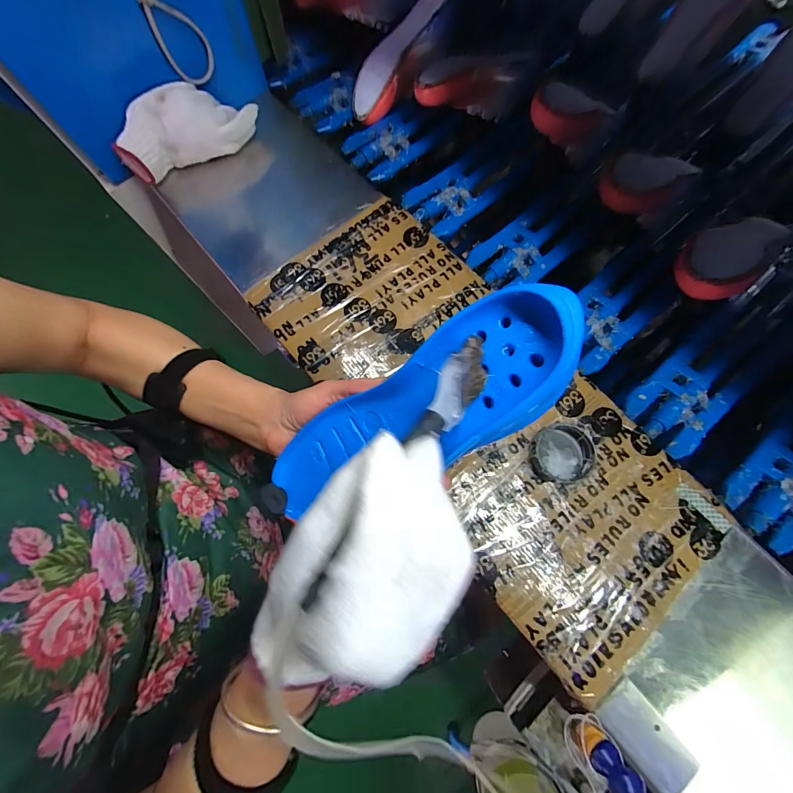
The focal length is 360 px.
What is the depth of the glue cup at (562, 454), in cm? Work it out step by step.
Edges: (529, 456), (595, 456)
Physical span ≈ 7.0 cm
Span in pixels = 595 - 529 = 66 px
Depth = focal length · physical span / span in pixels = 360 · 7.0 / 66 = 38.2 cm
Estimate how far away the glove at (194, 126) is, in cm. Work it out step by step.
Edges: (118, 156), (255, 103)
Physical span ≈ 20.1 cm
Span in pixels = √((255 - 118)² + (156 - 103)²) = 147 px
Depth = focal length · physical span / span in pixels = 360 · 20.1 / 147 = 49.2 cm
